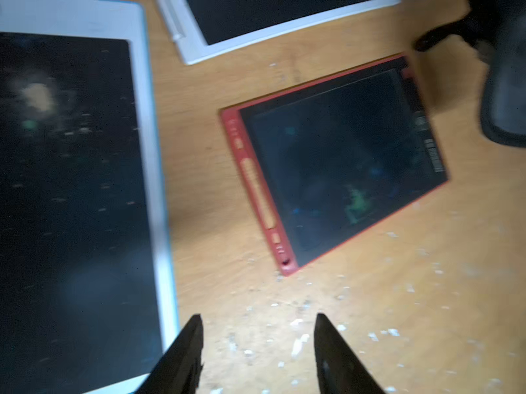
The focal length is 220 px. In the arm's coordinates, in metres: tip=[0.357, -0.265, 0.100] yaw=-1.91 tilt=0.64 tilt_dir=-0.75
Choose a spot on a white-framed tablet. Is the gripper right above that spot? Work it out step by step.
White-framed tablet: pixel (56, 316)
Going straight down, the gripper lands at: (221, 277)
Gap right in the image ≈ -0.109 m
Gap up in the image ≈ -0.017 m
Image right, in the arm's axes = (cos(yaw), sin(yaw)) = (cos(-1.91), sin(-1.91)) = (-0.333, -0.943)
Image up, in the arm's axes = (-sin(yaw), cos(yaw)) = (0.943, -0.333)
Move = gap right × image right + gap up × image up = -0.109 × (-0.333, -0.943) + (-0.017) × (0.943, -0.333) = (0.020, 0.108) m
Target = tip + move = (0.357, -0.265) + (0.020, 0.108) = (0.377, -0.157) m
Distance to move = √(0.020² + 0.108²) = 0.110 m
Lined up (within 0.02 m)? 0.110 ≥ 0.02, so no
